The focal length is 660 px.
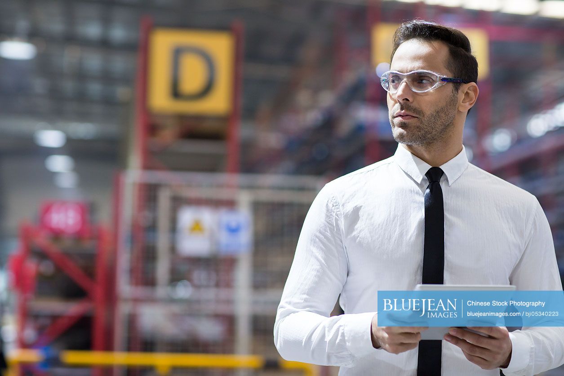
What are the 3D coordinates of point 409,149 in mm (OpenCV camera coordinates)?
(300, -90, 1560)

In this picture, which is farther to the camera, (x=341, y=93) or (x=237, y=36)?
(x=341, y=93)

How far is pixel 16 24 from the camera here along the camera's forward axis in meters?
13.9

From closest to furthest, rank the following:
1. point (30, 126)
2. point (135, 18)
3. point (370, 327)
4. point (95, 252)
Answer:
point (370, 327) → point (95, 252) → point (135, 18) → point (30, 126)

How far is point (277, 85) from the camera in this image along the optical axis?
1869cm

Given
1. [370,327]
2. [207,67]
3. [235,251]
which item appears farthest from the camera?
[207,67]

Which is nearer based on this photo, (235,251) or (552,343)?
(552,343)

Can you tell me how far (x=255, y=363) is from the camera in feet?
15.9

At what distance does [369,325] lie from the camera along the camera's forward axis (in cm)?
130

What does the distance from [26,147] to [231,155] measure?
61.2ft

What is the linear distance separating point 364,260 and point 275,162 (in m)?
11.9

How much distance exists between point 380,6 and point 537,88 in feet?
26.7

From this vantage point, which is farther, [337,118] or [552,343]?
[337,118]

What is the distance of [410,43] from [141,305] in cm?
490

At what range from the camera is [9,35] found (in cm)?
1415

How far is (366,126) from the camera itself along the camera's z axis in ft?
24.4

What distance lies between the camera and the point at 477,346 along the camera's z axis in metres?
1.25

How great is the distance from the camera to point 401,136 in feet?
4.82

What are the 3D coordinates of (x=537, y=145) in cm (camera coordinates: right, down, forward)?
(371, -62, 963)

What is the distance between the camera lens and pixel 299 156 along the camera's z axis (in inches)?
444

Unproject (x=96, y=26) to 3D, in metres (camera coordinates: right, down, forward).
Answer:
(-3.97, -3.47, 14.24)

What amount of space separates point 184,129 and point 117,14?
670cm

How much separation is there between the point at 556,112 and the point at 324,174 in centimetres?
362
